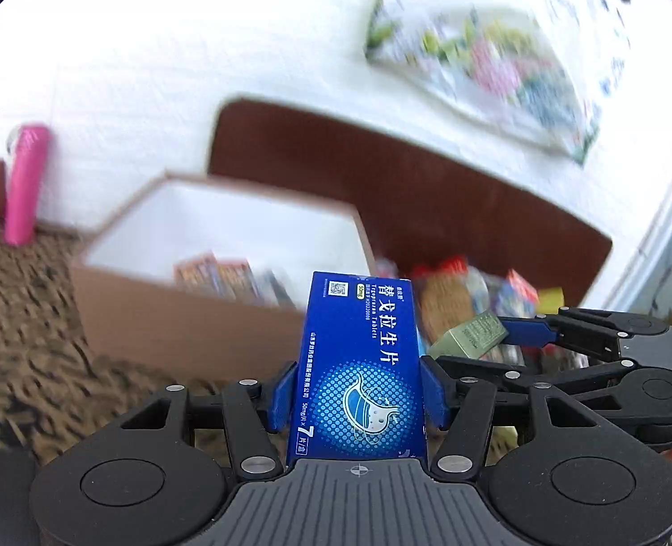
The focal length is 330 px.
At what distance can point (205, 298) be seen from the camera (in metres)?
0.257

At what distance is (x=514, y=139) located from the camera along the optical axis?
1.630 feet

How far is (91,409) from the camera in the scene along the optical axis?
0.239 meters

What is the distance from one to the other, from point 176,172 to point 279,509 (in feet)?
1.654

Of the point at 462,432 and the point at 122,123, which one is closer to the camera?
the point at 462,432

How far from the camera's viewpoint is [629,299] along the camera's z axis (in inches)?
28.92

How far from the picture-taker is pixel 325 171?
1.586ft

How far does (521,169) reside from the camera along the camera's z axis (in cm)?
52.9

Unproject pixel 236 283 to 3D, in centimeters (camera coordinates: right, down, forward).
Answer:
(-13.5, 1.3, 44.1)

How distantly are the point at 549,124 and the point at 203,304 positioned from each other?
1.891 ft

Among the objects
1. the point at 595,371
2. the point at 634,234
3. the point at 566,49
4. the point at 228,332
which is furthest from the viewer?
the point at 634,234

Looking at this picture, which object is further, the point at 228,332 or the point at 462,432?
the point at 228,332

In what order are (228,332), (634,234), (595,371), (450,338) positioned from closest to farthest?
(595,371) → (450,338) → (228,332) → (634,234)

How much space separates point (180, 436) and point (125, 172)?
1.742ft

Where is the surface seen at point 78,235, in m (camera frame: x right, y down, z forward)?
(-0.450, -0.071, 0.454)

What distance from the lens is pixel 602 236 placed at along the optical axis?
1.935 feet

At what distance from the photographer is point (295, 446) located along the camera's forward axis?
4.24 inches

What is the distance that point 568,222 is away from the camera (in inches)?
22.25

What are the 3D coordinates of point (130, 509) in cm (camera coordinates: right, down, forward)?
(-3.8, 4.2, 4.0)

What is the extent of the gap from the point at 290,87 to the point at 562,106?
0.433 meters

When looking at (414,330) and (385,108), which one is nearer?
(414,330)

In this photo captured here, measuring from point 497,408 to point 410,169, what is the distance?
459mm

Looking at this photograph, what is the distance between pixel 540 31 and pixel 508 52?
0.219 ft
